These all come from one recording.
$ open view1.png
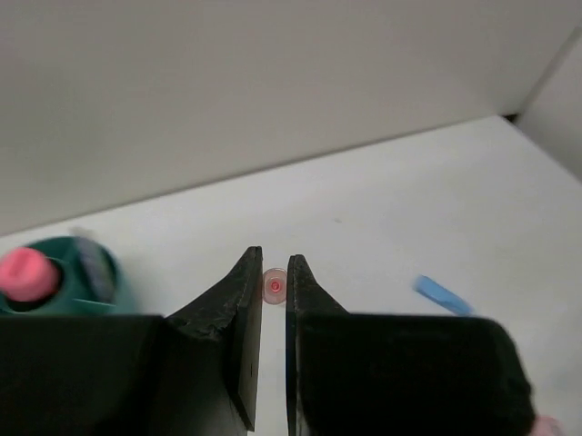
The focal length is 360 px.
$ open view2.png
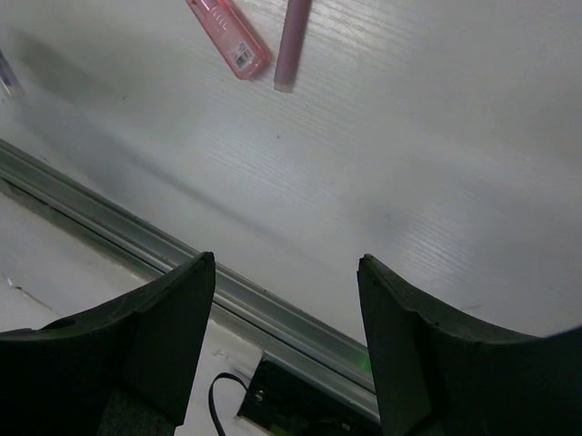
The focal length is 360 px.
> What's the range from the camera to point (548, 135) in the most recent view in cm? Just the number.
20.6
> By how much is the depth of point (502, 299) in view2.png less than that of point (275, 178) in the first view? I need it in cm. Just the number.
38.1
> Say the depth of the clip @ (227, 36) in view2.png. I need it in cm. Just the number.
24.0
